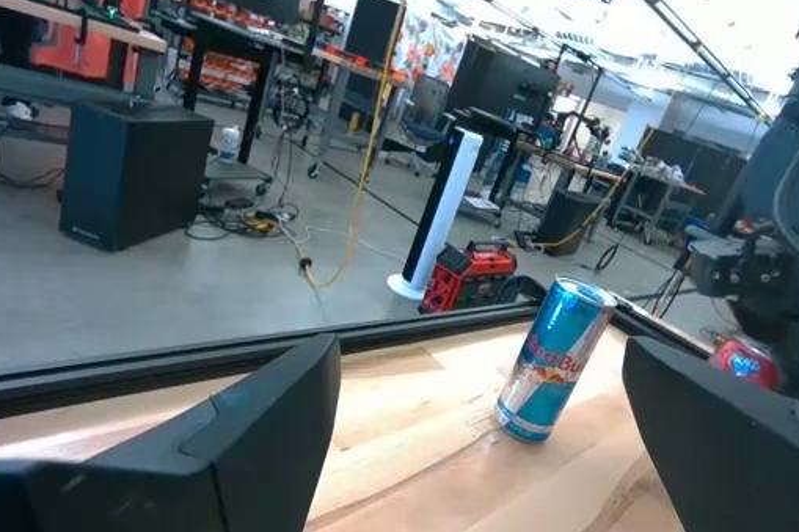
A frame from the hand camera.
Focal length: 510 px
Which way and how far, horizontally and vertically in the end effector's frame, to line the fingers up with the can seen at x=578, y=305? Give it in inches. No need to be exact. Go 4 in to the right and 4 in down.
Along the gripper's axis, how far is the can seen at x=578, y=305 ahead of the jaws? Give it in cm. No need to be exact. Something like 25 cm.
